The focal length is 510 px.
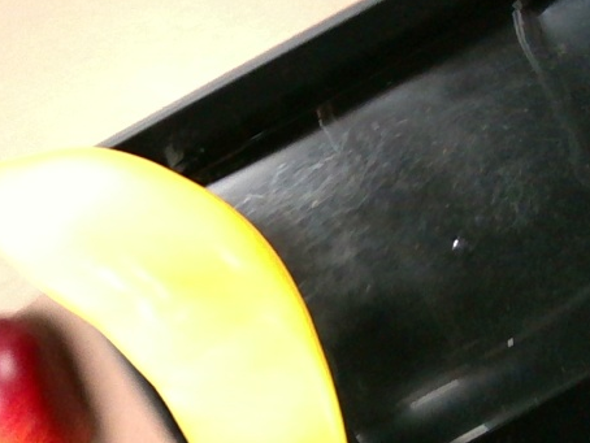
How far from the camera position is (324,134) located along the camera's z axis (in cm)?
28.6

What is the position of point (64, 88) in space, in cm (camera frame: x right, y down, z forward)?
(-12.5, -7.1, 28.6)

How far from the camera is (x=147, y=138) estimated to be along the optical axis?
0.591 feet

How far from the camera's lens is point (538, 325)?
289mm

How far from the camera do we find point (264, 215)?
0.288 m

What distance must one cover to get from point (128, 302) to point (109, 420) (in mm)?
236

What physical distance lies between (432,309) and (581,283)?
9.2 centimetres

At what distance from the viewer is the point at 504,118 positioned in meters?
0.286

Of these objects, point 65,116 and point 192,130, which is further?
point 65,116

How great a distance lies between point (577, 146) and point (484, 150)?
56mm

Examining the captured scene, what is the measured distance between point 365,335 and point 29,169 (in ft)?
0.737

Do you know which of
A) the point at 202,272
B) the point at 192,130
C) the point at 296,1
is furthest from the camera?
the point at 296,1

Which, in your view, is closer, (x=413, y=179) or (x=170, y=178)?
(x=170, y=178)

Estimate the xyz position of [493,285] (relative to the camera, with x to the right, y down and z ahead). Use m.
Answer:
(0.117, 0.037, 0.288)

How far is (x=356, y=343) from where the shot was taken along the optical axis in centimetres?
28.8

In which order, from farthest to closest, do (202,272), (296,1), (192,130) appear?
(296,1) → (192,130) → (202,272)

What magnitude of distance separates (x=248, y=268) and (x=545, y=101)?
25.4 cm

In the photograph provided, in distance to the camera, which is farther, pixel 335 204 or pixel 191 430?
pixel 335 204

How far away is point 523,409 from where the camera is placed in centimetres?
29.1

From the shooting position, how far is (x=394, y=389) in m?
0.289

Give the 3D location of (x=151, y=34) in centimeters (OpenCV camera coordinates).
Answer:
(-7.7, -10.1, 28.5)

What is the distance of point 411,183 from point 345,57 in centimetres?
9.5

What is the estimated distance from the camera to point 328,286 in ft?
0.945
